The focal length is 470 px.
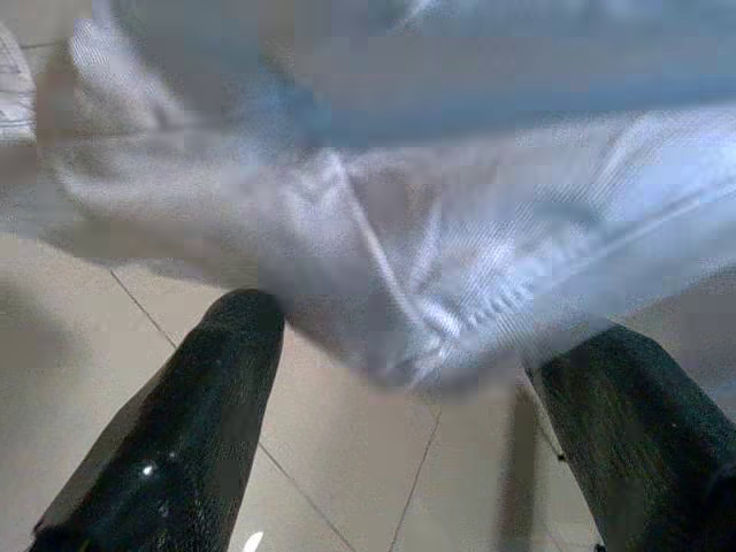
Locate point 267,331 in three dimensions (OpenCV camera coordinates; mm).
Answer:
(-19, 10, 84)

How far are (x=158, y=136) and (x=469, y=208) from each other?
0.297 ft

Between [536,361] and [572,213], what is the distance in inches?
1.01

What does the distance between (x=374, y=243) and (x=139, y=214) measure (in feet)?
0.231

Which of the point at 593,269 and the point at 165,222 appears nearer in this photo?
the point at 593,269

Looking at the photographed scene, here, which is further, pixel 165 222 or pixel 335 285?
pixel 165 222

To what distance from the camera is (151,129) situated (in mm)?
127

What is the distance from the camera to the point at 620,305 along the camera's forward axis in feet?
0.249

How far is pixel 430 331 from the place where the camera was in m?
0.086

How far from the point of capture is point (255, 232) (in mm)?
99

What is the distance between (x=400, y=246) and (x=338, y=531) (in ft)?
3.041

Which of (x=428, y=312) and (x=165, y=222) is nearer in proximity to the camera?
(x=428, y=312)

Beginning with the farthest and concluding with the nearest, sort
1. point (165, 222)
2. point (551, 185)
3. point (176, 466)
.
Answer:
point (165, 222), point (551, 185), point (176, 466)

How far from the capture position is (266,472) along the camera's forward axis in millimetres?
808

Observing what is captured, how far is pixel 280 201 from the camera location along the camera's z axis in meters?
0.098

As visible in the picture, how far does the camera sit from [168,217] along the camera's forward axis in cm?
11.4

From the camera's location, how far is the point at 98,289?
693mm

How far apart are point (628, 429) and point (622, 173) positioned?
0.132ft

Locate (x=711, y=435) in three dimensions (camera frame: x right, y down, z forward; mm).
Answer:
(43, 20, 59)

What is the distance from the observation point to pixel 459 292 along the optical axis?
0.272ft

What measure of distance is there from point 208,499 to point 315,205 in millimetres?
56

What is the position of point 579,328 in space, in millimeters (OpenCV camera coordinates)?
(35, 9, 78)

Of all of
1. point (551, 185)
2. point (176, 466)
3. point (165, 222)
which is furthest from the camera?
point (165, 222)
